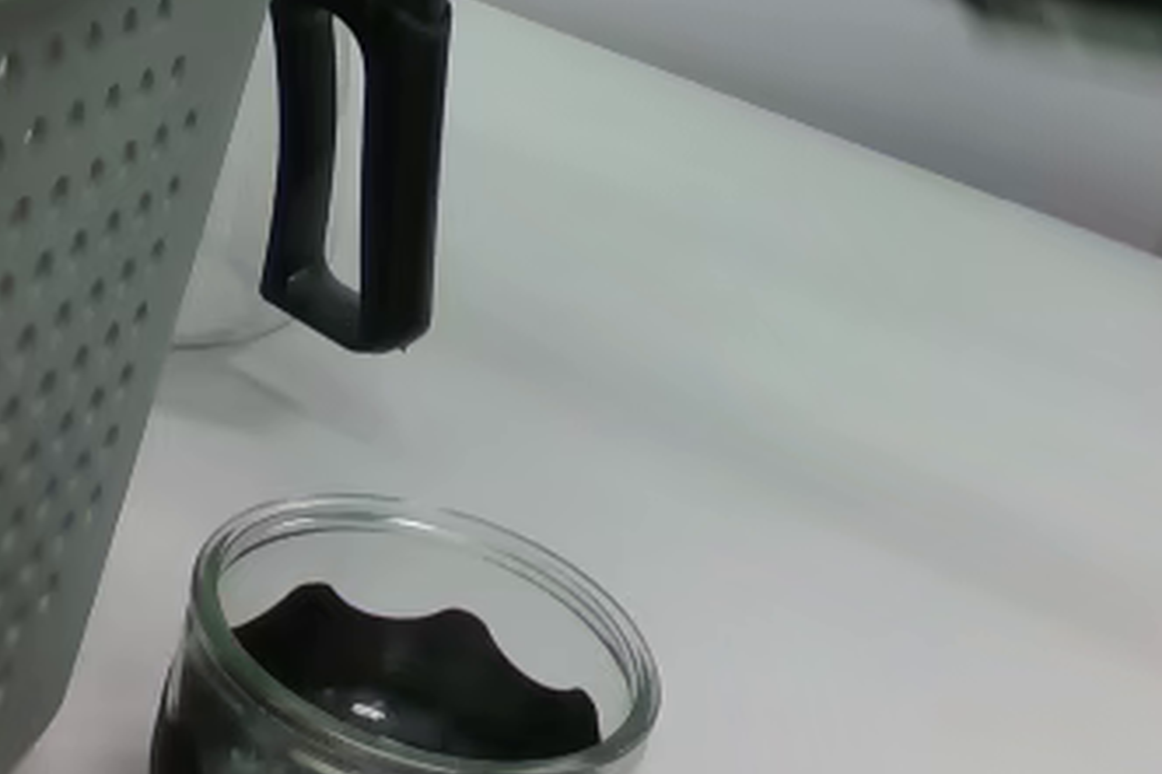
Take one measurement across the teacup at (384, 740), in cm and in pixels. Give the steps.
Real size ≈ 7.4 cm
Opposite edges: (152, 740), (645, 740)
Size in the image = 645 − 152 = 493 px
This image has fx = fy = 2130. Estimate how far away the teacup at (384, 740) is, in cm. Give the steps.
Distance from the camera = focal length × real size ÷ size in the image = 2130 × 7.4 ÷ 493 = 32.0 cm
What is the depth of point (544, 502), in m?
0.492
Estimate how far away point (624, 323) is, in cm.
61.2
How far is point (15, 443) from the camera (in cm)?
27.3
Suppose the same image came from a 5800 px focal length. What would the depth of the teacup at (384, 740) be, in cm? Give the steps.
Distance from the camera = focal length × real size ÷ size in the image = 5800 × 7.4 ÷ 493 = 87.1 cm
